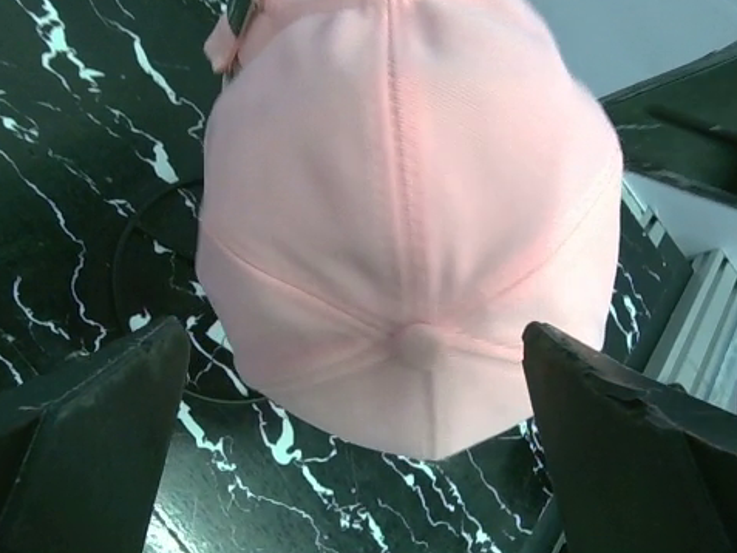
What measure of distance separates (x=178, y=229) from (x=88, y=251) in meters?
0.052

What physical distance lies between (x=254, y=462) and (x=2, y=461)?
29.1 centimetres

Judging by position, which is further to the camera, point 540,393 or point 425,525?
point 425,525

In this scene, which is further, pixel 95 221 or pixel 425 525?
pixel 425 525

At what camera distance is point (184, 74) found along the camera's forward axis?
39.0 centimetres

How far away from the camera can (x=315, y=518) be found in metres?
0.359

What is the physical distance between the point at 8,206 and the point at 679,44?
0.611m

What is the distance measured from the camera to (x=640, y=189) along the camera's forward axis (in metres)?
0.670

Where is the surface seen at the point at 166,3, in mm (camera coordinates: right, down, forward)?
(-137, -184, 398)

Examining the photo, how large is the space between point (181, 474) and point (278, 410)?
2.61 inches

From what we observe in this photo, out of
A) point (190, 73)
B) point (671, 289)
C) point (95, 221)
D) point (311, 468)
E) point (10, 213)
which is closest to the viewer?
point (10, 213)

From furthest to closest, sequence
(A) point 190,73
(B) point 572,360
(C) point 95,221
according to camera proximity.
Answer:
(A) point 190,73 > (C) point 95,221 > (B) point 572,360

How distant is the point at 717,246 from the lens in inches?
27.42

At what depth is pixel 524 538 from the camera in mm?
437

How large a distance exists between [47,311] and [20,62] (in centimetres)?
14.6

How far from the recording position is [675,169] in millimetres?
234

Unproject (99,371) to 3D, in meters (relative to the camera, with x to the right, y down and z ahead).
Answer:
(-0.046, 0.016, 0.102)

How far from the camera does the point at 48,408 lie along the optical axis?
3.37 inches

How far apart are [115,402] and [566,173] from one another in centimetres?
10.9

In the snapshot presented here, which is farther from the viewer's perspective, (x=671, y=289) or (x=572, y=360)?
(x=671, y=289)

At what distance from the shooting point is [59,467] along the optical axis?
0.085 m

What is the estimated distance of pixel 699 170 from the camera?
23.1 centimetres

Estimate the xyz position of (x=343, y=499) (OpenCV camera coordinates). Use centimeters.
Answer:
(-1.5, 13.6, 37.1)
